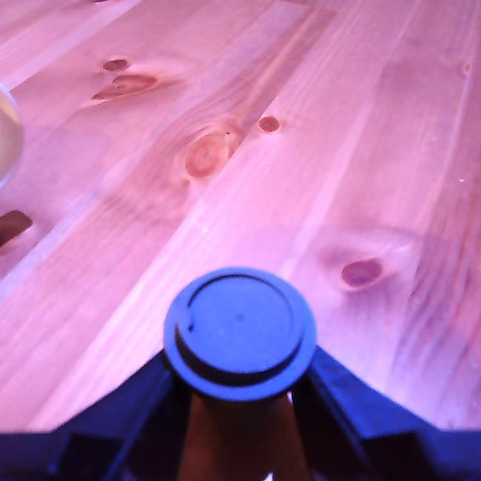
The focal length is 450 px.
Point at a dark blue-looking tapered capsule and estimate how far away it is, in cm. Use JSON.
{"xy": [241, 336], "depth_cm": 9.8}
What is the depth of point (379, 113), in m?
0.241
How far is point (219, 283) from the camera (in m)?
0.108
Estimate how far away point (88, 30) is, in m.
0.312
